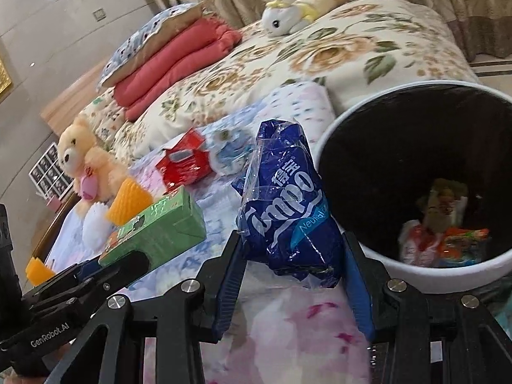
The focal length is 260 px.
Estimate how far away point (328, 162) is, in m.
0.22
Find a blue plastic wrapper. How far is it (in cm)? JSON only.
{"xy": [288, 229], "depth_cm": 10.5}
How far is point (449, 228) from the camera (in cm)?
25.9
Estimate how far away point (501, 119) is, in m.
0.18
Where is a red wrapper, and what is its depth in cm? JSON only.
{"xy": [188, 167], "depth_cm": 32.7}
